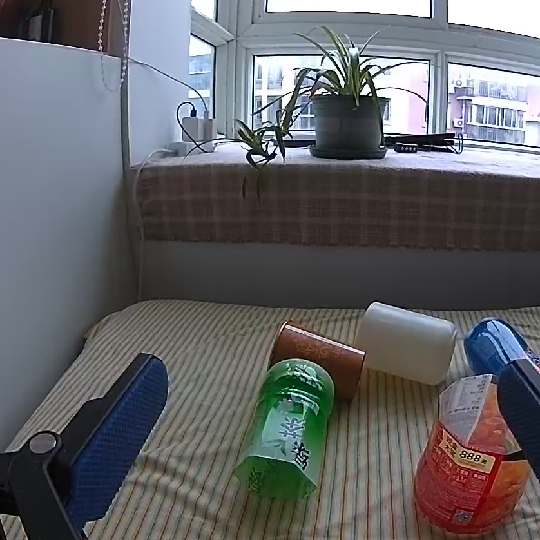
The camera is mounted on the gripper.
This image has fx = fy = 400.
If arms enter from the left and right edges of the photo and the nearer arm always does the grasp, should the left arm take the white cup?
No.

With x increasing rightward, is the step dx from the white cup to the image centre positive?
No.

